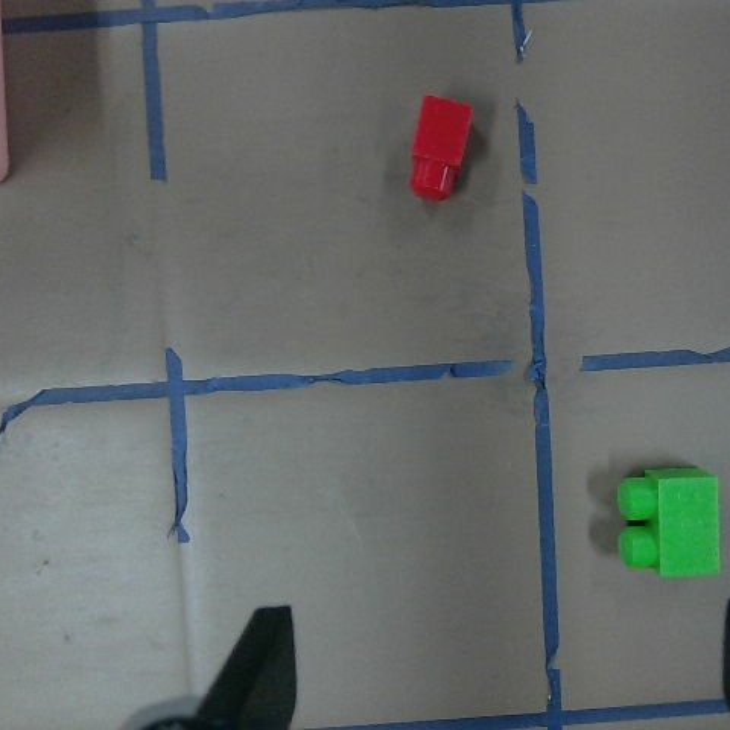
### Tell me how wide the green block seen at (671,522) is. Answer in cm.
That'd be about 6 cm.

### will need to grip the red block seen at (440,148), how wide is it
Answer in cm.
Around 3 cm across.

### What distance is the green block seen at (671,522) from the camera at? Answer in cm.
The camera is 44 cm from the green block seen at (671,522).

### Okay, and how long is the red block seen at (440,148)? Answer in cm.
around 6 cm

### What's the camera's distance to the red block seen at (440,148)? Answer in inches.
It's 17 in away.

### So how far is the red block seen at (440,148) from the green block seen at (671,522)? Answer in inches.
I'd say 11 in.

